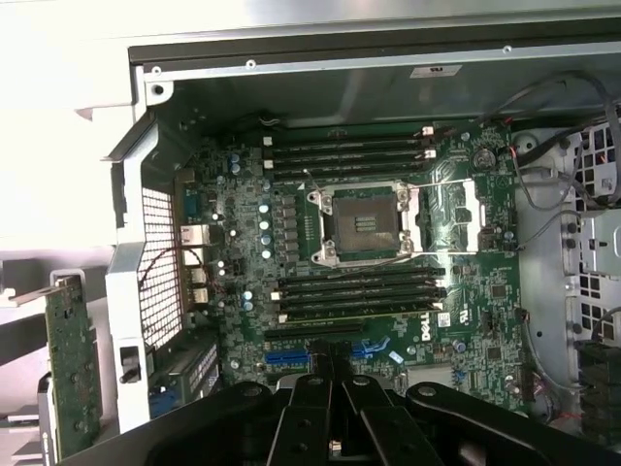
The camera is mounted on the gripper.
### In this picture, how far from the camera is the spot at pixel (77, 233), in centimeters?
Approx. 36.7 cm.

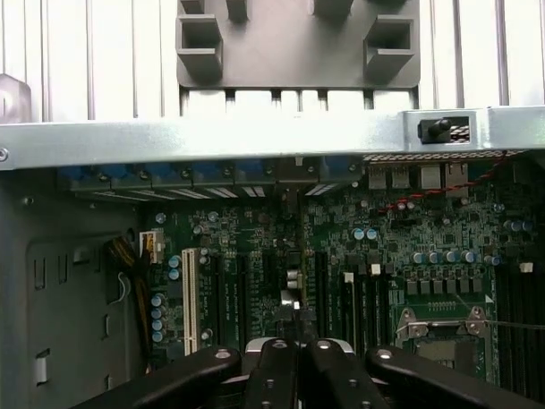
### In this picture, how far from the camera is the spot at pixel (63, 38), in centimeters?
Approx. 30.9 cm.

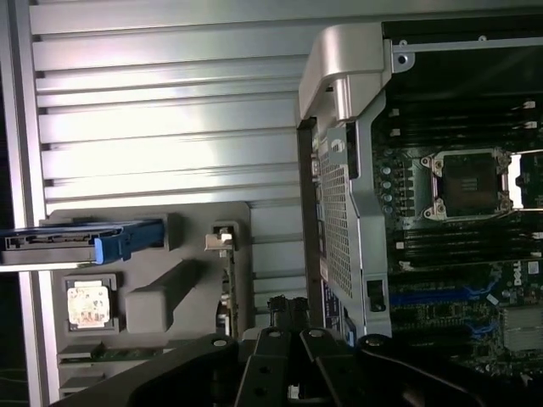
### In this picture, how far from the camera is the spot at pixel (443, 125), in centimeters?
Approx. 35.2 cm.

